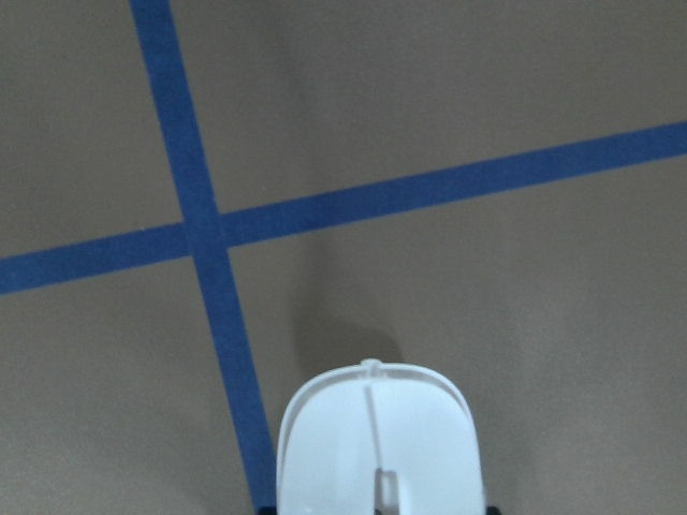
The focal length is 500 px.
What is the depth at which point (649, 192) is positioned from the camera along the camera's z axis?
0.162m

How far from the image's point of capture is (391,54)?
0.150 metres

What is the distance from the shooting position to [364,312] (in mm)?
159

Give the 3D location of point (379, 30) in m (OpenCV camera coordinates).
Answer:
(0.011, -0.068, 0.148)

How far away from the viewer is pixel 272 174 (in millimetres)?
151

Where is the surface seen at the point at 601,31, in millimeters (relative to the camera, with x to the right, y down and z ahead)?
(80, -71, 154)

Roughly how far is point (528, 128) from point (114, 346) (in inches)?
5.77

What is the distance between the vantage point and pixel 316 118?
15.0cm

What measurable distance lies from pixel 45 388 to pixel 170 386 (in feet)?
0.127

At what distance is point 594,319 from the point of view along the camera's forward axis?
6.55 inches

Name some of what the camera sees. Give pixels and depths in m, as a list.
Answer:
- mouse (376, 452): 0.145 m

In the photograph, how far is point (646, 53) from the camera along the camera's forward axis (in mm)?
156

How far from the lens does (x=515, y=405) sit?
16.8cm

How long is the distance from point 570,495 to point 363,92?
0.507ft

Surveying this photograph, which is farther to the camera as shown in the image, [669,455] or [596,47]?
[669,455]

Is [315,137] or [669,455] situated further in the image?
[669,455]

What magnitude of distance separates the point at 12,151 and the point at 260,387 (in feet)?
0.333
